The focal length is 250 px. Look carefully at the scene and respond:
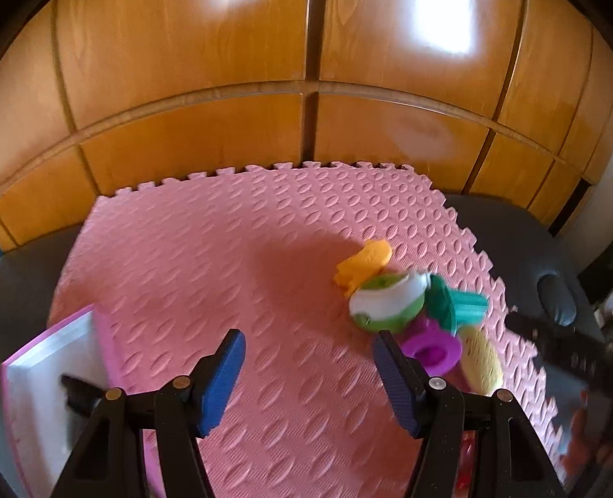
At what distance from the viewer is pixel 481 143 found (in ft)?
1.287

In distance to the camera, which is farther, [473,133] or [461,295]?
[473,133]

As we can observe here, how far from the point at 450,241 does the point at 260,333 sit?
0.265 meters

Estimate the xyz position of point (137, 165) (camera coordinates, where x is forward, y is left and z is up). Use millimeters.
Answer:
(311, 268, 140)

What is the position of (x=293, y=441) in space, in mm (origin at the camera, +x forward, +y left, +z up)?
(138, 10, -138)

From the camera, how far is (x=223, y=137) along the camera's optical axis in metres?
0.325

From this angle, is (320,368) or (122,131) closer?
(320,368)

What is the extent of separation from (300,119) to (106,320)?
0.356 m

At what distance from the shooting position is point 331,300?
0.222m

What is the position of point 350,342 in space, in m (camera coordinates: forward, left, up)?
(0.196, -0.038, -0.079)

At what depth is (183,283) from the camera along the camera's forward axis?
0.722 ft

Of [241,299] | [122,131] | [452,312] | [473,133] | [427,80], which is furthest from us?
[473,133]

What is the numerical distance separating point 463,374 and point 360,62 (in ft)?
1.292

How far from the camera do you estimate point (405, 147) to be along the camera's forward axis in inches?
15.38

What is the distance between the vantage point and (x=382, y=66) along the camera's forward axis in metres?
0.276

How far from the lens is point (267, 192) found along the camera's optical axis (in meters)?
0.322

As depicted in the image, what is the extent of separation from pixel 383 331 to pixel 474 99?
0.472m

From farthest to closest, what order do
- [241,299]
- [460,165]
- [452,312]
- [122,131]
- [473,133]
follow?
1. [460,165]
2. [473,133]
3. [122,131]
4. [241,299]
5. [452,312]

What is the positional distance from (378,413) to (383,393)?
0.018 metres

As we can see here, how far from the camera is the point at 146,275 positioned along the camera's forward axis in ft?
0.730

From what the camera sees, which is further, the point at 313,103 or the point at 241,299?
the point at 313,103

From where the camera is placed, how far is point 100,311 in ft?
0.608

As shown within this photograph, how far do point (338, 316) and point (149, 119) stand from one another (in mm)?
361
